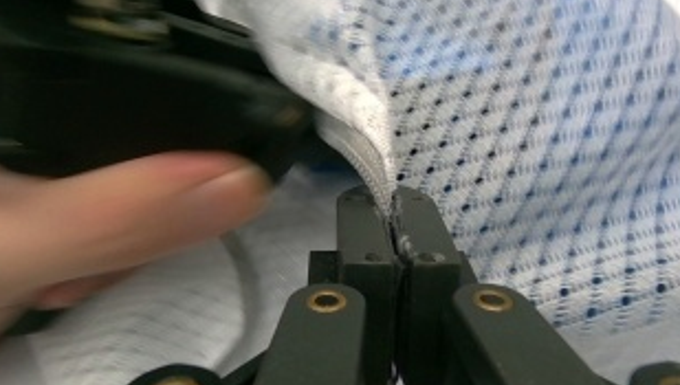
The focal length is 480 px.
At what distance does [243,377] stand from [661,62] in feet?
0.587

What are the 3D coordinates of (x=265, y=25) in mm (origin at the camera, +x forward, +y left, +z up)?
(138, 21, 47)

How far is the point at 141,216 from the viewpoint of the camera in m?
0.101

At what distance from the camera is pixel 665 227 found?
153mm

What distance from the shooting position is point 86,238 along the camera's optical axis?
9.9cm

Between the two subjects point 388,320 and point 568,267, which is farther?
point 568,267

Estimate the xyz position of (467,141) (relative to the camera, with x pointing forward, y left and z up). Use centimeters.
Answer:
(16.1, -4.3, 1.7)

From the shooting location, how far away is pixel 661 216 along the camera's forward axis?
0.157 meters

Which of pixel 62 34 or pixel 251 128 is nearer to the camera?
pixel 62 34

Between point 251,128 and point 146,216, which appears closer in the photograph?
point 146,216

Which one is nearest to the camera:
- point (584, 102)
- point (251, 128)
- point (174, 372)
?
point (174, 372)

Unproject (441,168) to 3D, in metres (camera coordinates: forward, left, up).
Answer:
(0.157, -0.033, 0.008)

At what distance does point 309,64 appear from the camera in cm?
12.8

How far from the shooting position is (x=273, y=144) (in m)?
0.120

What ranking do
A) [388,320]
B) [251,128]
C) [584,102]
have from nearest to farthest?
[388,320]
[251,128]
[584,102]

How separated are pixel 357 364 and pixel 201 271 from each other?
0.416 ft

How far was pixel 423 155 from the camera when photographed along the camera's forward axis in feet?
0.517

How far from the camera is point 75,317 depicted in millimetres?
170

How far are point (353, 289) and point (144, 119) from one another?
0.210 ft

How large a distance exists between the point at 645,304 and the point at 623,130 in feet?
0.205

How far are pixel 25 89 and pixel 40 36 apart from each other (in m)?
0.011

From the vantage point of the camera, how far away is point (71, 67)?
3.79 inches

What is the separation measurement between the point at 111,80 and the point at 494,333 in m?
0.089
